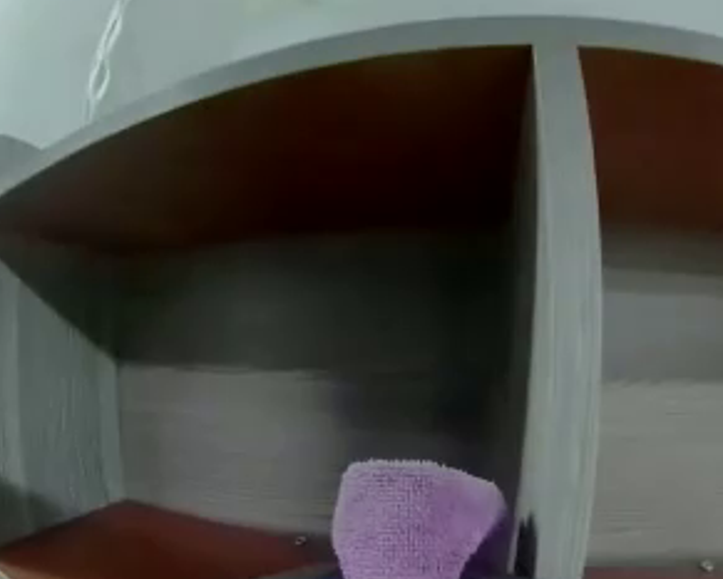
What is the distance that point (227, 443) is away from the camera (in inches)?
9.52

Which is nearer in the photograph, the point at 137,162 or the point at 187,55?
the point at 137,162

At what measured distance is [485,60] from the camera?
96 millimetres

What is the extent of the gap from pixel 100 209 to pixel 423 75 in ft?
0.617

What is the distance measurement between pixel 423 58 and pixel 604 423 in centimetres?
19.4

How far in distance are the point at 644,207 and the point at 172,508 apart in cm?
37.2

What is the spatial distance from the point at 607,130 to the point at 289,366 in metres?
0.210

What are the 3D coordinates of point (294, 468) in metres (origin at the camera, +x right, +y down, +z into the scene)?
(-0.046, 0.115, 0.225)

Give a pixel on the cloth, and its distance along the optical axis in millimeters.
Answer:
(403, 565), 71 millimeters

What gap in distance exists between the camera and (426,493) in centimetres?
8.0

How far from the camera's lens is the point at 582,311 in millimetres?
75

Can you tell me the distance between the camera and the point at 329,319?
0.237m

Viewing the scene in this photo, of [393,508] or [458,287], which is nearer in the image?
[393,508]

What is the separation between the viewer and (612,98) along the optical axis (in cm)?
9.9

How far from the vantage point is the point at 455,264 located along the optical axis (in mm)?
221

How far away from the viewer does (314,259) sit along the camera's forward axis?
0.247m

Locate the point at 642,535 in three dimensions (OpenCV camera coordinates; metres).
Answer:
(0.163, 0.136, 0.150)

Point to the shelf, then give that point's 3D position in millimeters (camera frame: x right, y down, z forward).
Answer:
[560,217], at (45, -18, 81)
